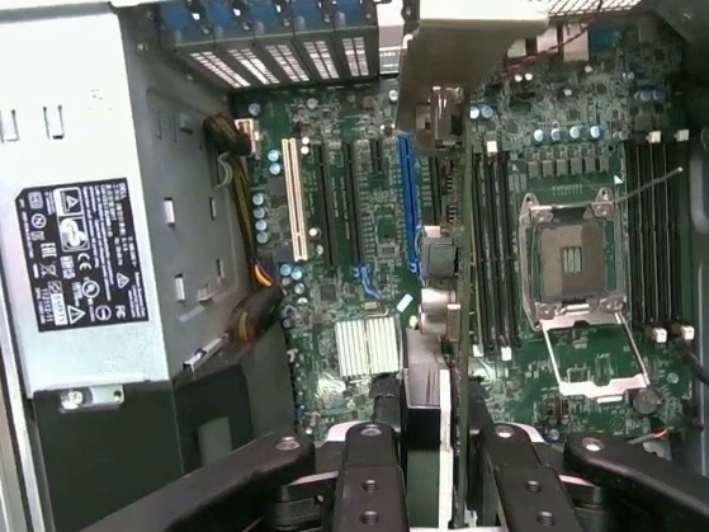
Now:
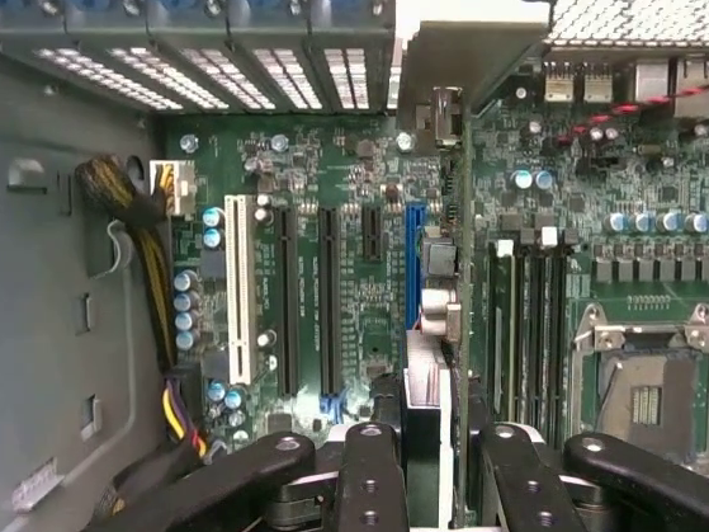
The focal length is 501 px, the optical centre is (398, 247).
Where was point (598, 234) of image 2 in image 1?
[528, 146]
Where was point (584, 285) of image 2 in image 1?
[522, 181]
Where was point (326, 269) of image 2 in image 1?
[350, 184]
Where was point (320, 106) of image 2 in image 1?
[337, 76]
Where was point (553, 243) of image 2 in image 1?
[495, 150]
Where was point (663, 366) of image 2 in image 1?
[581, 231]
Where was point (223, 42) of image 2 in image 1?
[290, 40]
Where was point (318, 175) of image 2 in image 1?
[339, 123]
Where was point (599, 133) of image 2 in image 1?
[520, 77]
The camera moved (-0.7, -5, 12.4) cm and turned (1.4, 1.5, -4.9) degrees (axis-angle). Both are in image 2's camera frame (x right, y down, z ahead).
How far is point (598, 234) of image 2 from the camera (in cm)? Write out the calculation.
Match in image 1: (528, 146)
Lens distortion: small
Without the rotation = (528, 146) rotated by (-1.4, -1.5, 4.9) degrees = (521, 170)
Parallax in x = 521 - 598 = -77 px
Pixels from centre = 521 - 398 = 123 px
Depth = (focal length · move right - pixels from centre · move ahead) / parallax = (501 · (-0.7) - 123 · 12.4) / (-77) = (-350.7 - 1525.2) / (-77) = -1875.9 / (-77) = 24.4 cm
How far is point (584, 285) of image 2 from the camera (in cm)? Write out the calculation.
Match in image 1: (522, 181)
Lens distortion: small
Without the rotation = (522, 181) rotated by (-1.4, -1.5, 4.9) degrees = (512, 204)
Parallax in y = 204 - 285 = -81 px
Pixels from centre = 204 - 247 = -43 px
Depth = (focal length · move down - pixels from centre · move ahead) / parallax = (501 · (-5) - (-43) · 12.4) / (-81) = (-2505 - (-533.2)) / (-81) = -1971.8 / (-81) = 24.3 cm
